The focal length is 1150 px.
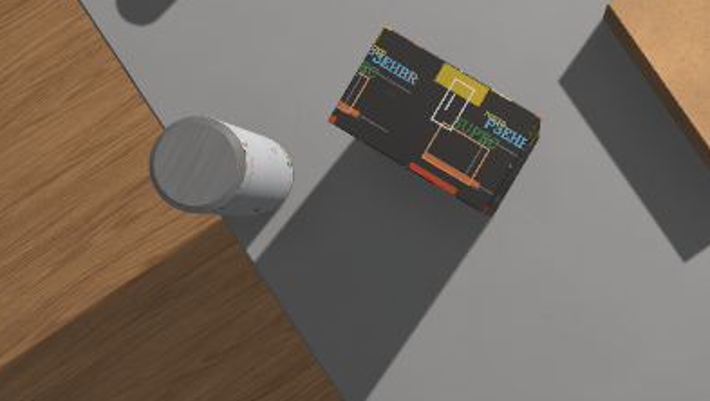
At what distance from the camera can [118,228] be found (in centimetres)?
168.6

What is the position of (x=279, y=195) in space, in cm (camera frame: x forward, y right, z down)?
(73.7, -4.7, -0.3)

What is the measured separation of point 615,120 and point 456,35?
0.388 ft

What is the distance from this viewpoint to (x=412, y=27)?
0.756 m

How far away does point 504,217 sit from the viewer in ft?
2.439

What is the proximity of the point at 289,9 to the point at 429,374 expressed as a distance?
0.256 meters

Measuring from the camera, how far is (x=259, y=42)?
2.529ft

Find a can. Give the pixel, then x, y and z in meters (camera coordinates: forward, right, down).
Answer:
(219, 168), at (0.635, -0.072, -0.017)

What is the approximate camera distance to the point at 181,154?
2.093ft

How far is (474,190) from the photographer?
0.598 meters

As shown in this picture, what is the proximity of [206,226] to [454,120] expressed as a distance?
1.101m

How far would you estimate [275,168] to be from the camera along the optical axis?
708 mm

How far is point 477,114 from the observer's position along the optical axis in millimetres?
599

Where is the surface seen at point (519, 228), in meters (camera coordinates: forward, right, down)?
(0.742, 0.107, 0.018)
